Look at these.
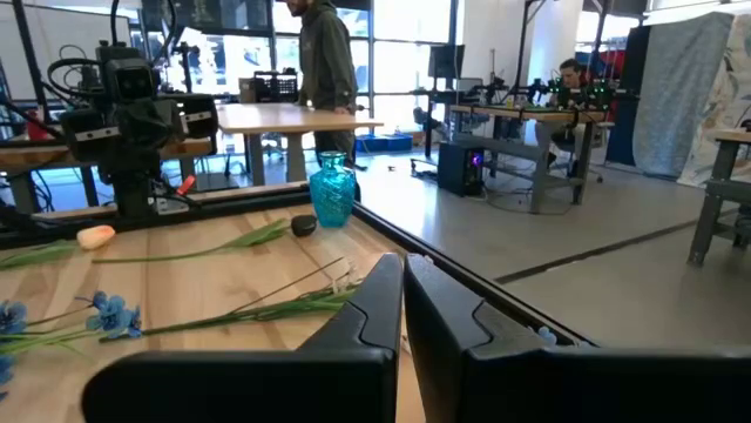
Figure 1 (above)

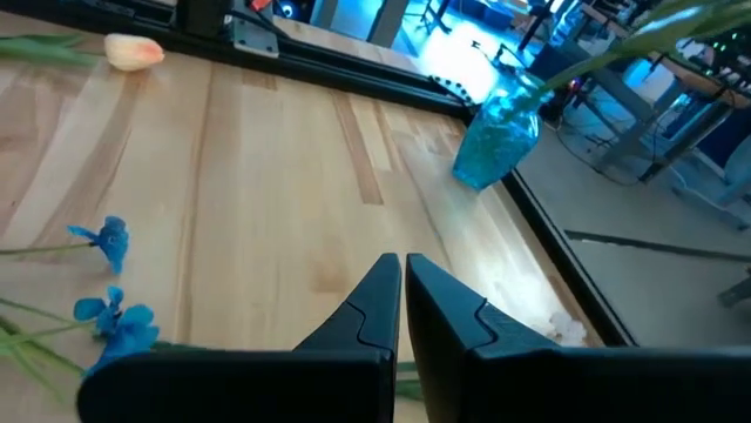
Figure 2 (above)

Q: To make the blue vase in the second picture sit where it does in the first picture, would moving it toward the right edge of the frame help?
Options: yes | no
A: no
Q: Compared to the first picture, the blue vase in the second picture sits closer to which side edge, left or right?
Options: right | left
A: right
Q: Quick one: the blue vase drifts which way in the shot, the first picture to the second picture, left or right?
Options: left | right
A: right
